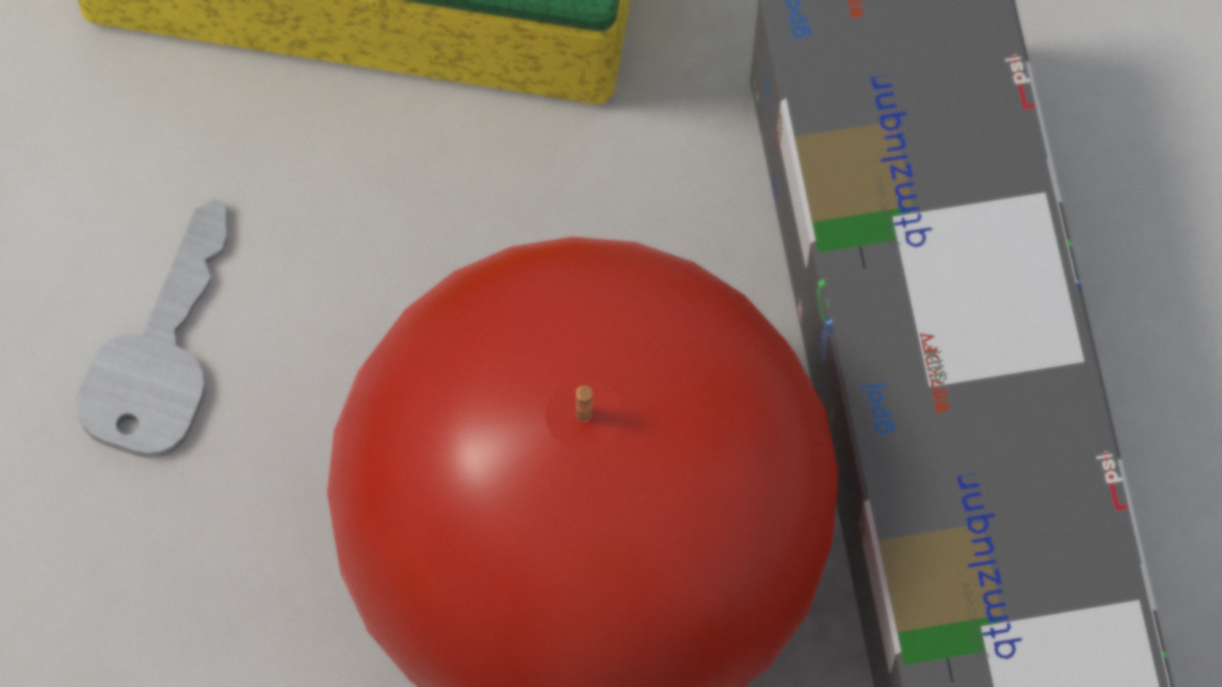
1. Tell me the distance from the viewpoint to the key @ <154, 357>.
about 70.4 cm
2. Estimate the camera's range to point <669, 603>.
about 62.4 cm
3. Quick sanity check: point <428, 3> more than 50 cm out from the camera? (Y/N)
Y
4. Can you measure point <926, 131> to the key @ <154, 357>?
about 14.1 cm
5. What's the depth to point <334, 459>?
about 65.1 cm
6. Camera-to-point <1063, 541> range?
about 65.8 cm
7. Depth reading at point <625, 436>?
about 62.2 cm
